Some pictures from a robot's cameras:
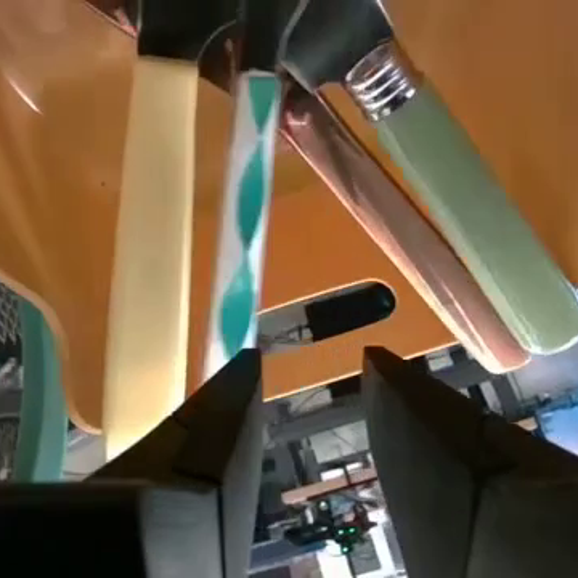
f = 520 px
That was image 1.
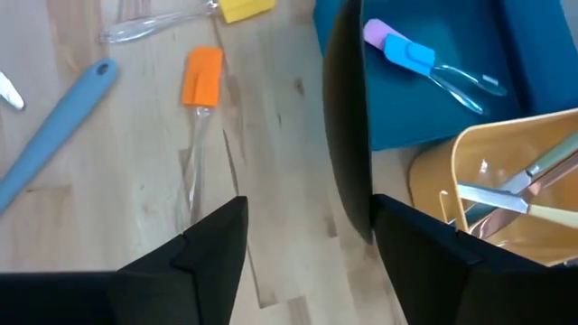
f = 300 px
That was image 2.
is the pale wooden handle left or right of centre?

Right.

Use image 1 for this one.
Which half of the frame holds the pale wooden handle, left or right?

Left.

